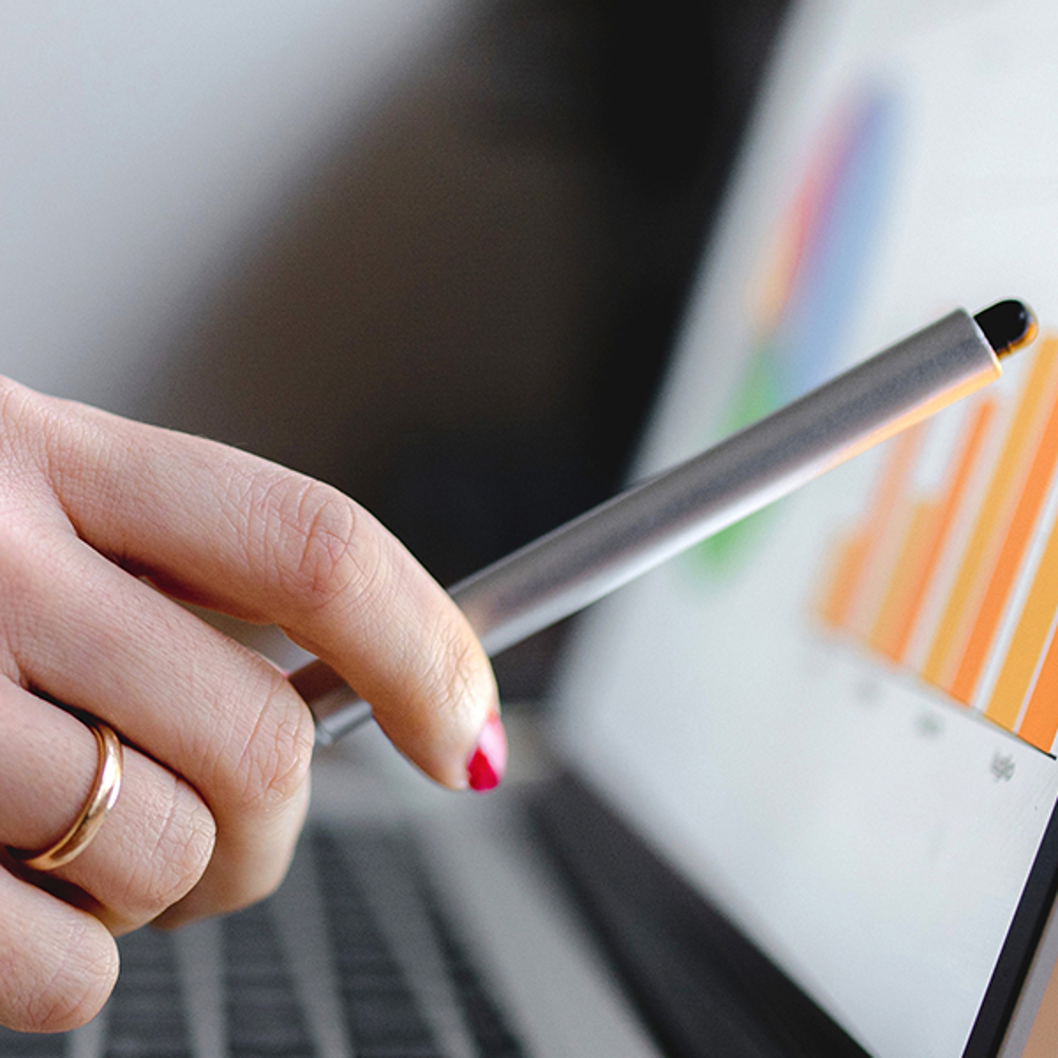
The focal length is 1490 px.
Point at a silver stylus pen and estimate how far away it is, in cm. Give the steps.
Location: (713, 491)
Endpoints: (312, 707), (1030, 314)
Size in the image = √((1030 - 312)² + (707 - 314)²) = 819 px
Physical size ≈ 11.2 cm
Distance from the camera = focal length · physical size / size in the image = 1490 · 11.2 / 819 = 20.4 cm
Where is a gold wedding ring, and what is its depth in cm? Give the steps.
Location: (90, 808)
Endpoints: (50, 870), (120, 739)
Size in the image = √((120 - 50)² + (870 - 739)²) = 149 px
Physical size ≈ 1.9 cm
Distance from the camera = focal length · physical size / size in the image = 1490 · 1.9 / 149 = 19.0 cm
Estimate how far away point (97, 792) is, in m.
0.187
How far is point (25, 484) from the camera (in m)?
0.191
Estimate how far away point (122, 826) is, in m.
0.189
